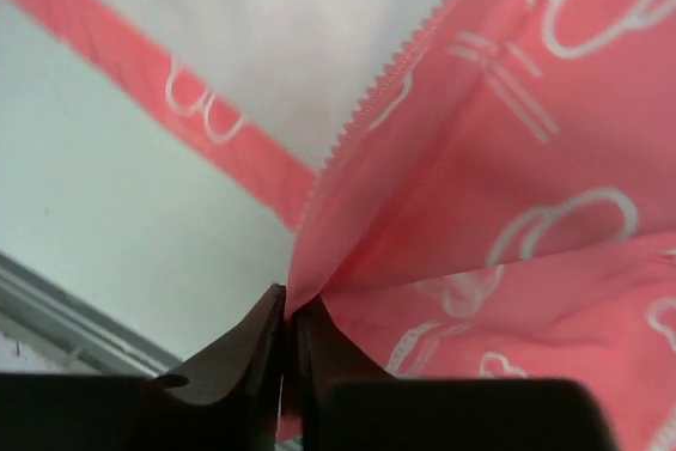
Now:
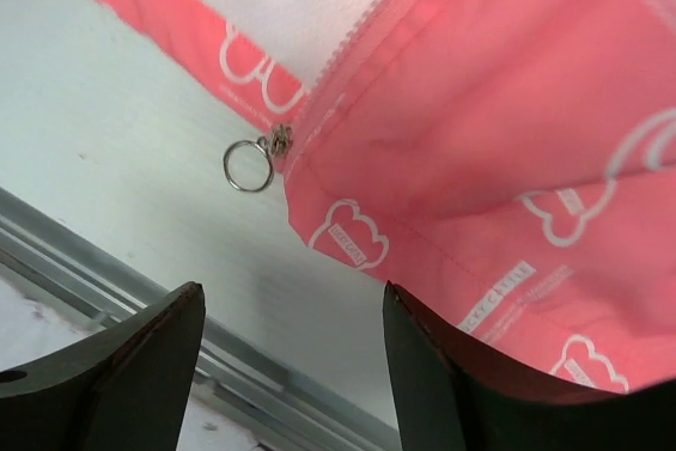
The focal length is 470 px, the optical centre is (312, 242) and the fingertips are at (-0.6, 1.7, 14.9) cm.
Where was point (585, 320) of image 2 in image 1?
[494, 339]
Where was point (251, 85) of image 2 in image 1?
[195, 117]
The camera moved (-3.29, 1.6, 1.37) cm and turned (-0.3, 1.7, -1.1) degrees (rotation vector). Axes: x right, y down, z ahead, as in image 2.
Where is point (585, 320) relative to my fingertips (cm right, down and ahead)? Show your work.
Match in image 1: (494, 339)
Lens distortion: small
With the camera's turn undone = (494, 339) rotated by (0.3, -1.7, 1.1) degrees = (476, 339)
Shift in x = 476 − 585 = -109 px
Pixels from centre = 476 − 312 = 164 px
Depth = (focal length × move right − pixels from centre × move ahead) ÷ shift = (470 × (-3.29) − 164 × 1.37) ÷ (-109) = (-1546.3 − 224.68) ÷ (-109) = -1770.98 ÷ (-109) = 16.2 cm
Right of the camera = (x − centre x) × depth ÷ focal length = (585 − 312) × 16.2 ÷ 470 = 9.4 cm
Down from the camera = (y − centre y) × depth ÷ focal length = (320 − 242) × 16.2 ÷ 470 = 2.7 cm
Offset = (right, down, depth) − fingertips = (9.4, 2.7, 16.2) − (-0.6, 1.7, 14.9) = (10.0, 1.0, 1.3) cm
Between the fingers? no
